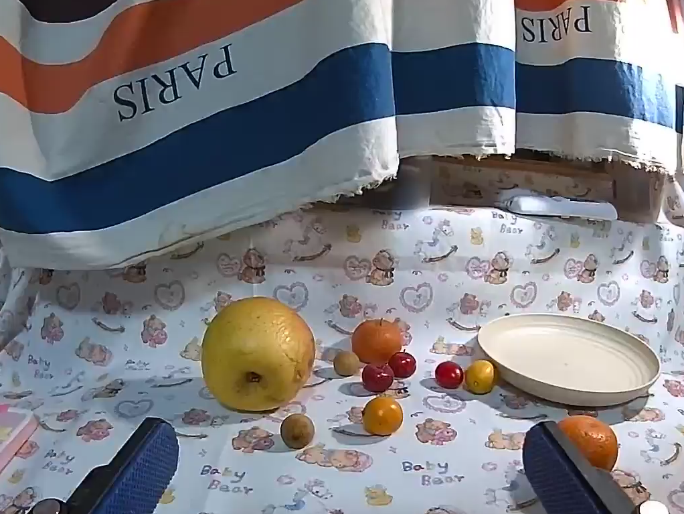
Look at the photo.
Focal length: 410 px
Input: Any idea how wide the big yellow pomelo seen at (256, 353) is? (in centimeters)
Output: 8.7
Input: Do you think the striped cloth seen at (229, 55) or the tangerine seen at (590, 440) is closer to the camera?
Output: tangerine
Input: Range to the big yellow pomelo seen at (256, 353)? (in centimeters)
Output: 28.3
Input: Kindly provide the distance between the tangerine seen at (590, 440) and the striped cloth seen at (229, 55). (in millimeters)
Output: 414
